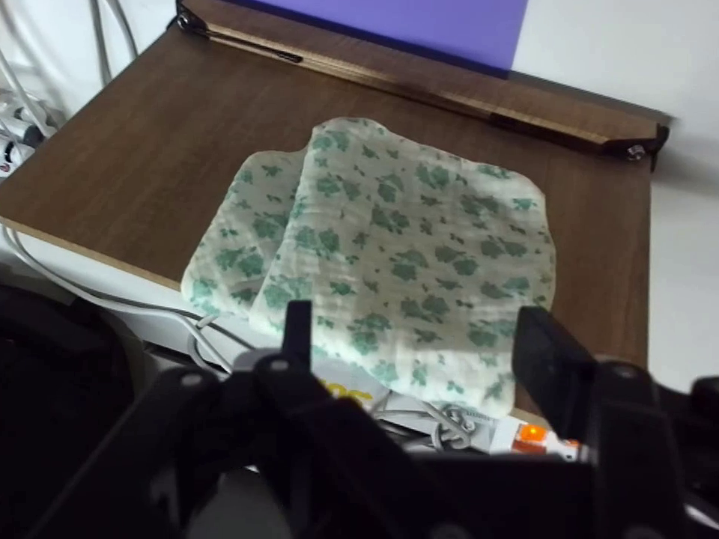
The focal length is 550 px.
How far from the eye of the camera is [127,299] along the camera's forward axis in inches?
26.30

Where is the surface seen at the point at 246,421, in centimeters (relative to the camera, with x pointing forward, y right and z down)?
(11.3, -2.4, 3.2)

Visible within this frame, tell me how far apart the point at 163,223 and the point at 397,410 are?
0.394 metres

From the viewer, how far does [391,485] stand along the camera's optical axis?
79 millimetres

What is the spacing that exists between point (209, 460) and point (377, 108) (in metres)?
0.355

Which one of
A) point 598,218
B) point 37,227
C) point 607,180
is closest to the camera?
point 37,227

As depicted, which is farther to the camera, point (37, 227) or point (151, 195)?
point (151, 195)

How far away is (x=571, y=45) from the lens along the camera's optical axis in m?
0.432

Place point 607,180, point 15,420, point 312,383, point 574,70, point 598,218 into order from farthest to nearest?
point 15,420
point 574,70
point 607,180
point 598,218
point 312,383

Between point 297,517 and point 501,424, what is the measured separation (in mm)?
489

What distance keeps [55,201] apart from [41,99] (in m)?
0.308

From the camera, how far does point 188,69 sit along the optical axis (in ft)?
1.385

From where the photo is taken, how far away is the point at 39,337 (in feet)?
2.136

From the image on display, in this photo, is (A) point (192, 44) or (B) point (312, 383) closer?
(B) point (312, 383)

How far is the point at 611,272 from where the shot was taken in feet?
1.161

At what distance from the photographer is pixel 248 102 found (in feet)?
1.343

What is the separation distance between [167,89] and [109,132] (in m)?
0.061

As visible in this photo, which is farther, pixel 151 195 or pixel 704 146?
pixel 704 146

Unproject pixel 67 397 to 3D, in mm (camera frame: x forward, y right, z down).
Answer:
(647, -358, 157)

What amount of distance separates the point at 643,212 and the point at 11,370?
2.217 feet

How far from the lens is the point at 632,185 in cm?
40.7

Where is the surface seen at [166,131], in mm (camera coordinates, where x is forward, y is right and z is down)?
(378, -136, -97)

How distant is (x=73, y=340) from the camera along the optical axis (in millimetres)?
655
